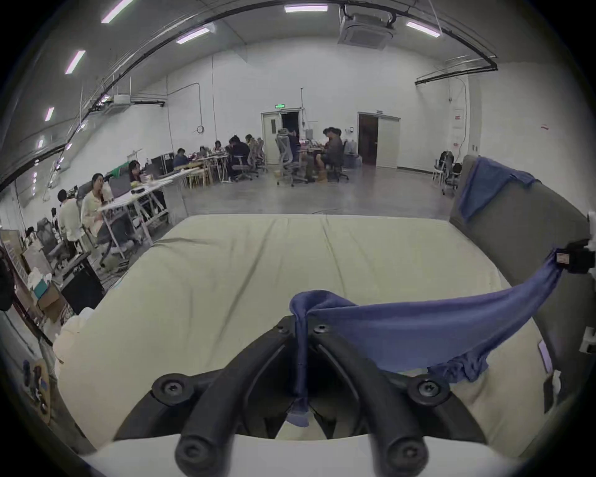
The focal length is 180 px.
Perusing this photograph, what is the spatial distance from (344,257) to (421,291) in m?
0.339

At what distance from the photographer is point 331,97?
4.954 metres

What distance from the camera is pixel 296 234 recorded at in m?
0.889

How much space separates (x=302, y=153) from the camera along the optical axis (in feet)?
11.272

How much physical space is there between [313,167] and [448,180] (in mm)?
3382

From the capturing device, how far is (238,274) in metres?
0.648

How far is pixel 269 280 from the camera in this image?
2.027 ft

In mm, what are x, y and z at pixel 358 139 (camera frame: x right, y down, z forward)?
(2229, -3708, 5686)

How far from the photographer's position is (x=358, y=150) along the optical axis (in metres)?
5.905

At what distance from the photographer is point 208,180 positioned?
4.543 meters

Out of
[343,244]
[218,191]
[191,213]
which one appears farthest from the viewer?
[218,191]

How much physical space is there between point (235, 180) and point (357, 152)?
176.50 inches

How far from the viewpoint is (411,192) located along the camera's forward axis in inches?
133.92

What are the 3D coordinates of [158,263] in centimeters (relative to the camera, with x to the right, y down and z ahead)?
(-69.9, 12.2, 70.2)

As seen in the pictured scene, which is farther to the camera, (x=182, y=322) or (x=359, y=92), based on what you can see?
(x=359, y=92)

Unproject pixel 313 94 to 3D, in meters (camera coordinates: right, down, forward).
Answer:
(0.520, -5.158, 4.945)

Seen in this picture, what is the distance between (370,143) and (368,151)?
32.5 centimetres

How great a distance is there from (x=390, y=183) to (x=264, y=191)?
309.2cm

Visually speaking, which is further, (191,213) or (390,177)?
(390,177)

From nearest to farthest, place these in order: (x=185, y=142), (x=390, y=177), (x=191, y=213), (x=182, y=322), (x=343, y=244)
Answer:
(x=182, y=322), (x=343, y=244), (x=191, y=213), (x=390, y=177), (x=185, y=142)

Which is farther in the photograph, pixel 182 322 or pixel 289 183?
pixel 289 183

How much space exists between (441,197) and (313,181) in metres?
3.158

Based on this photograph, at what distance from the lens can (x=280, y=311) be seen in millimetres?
503
